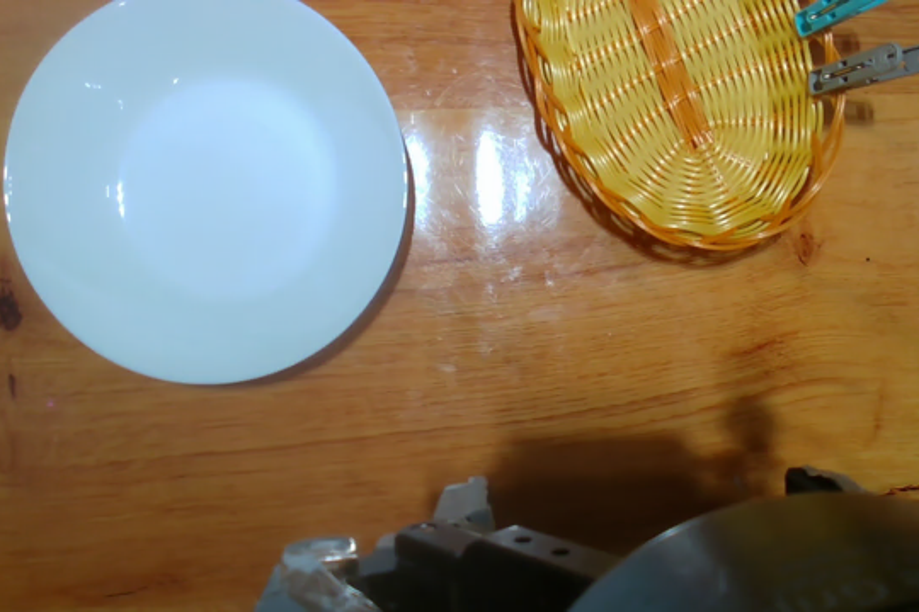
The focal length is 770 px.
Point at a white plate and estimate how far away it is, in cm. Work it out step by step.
Location: (206, 203)
Edge pixels: (5, 192), (405, 192)
Size in pixels = 405 - 5 = 400 px
Physical size ≈ 20.4 cm
Distance from the camera = focal length × physical size / size in pixels = 770 × 20.4 / 400 = 39.3 cm
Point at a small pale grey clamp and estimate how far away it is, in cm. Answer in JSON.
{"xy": [890, 62], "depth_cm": 34.4}
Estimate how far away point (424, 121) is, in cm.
42.4
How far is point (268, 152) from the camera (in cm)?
42.0
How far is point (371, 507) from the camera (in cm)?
42.9
